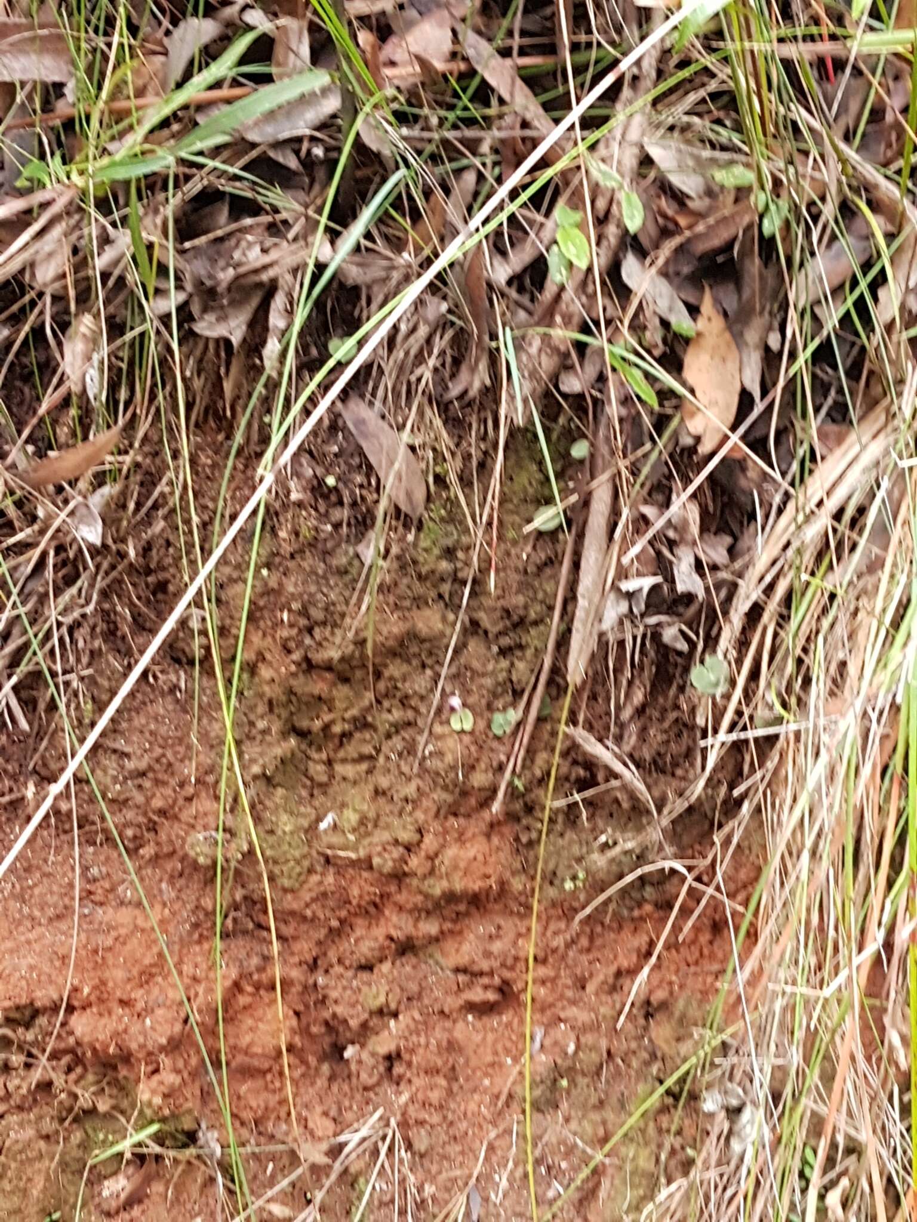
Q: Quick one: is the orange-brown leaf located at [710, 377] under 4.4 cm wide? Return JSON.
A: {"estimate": true}
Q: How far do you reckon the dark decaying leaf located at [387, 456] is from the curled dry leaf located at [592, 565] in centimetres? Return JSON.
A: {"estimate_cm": 10.0}
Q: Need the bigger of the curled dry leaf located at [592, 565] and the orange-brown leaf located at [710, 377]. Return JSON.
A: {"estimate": "curled dry leaf"}
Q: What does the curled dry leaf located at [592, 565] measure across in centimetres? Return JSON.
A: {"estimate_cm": 1.1}
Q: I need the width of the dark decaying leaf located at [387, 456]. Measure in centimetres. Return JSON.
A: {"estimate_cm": 1.6}
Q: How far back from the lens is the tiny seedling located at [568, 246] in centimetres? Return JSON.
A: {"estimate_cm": 51.4}
